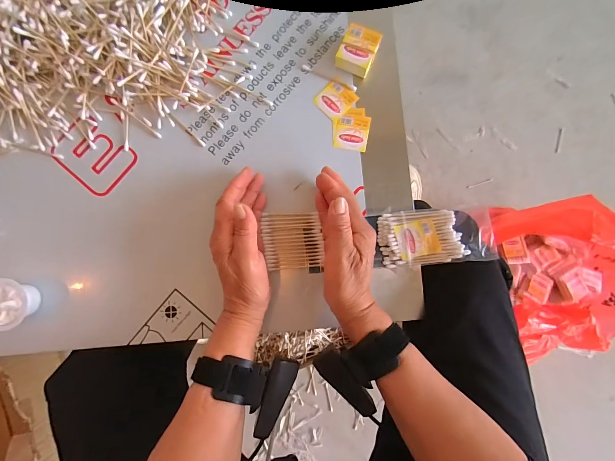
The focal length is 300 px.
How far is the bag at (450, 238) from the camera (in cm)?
34.0
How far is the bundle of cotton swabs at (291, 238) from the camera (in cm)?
35.3
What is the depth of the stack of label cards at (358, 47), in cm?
35.6
